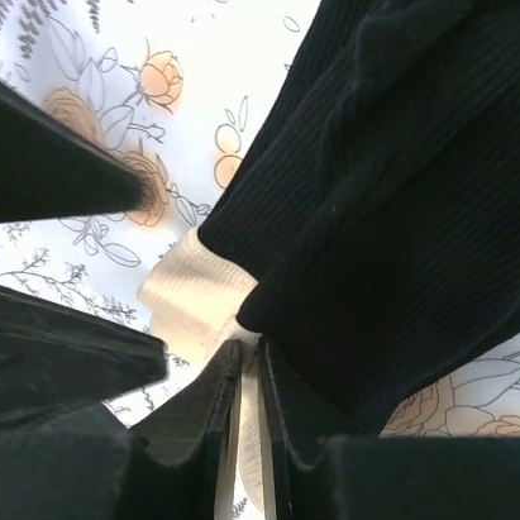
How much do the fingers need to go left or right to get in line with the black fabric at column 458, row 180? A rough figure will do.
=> Right by 4 cm.
